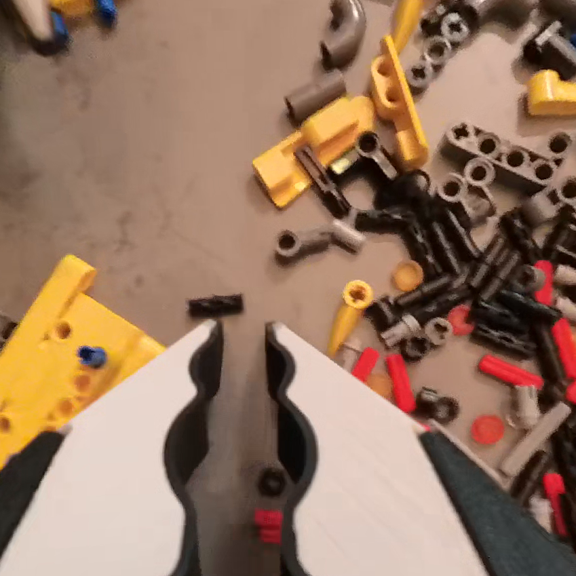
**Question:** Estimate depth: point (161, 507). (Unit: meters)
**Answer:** It's roughly 0.08 metres from the lens.

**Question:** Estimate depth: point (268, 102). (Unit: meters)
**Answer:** It's roughly 0.18 metres from the lens.

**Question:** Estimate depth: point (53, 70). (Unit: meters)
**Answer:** It's roughly 0.18 metres from the lens.

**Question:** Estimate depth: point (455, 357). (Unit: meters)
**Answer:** It's roughly 0.15 metres from the lens.

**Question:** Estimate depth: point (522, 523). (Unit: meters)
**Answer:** It's roughly 0.08 metres from the lens.

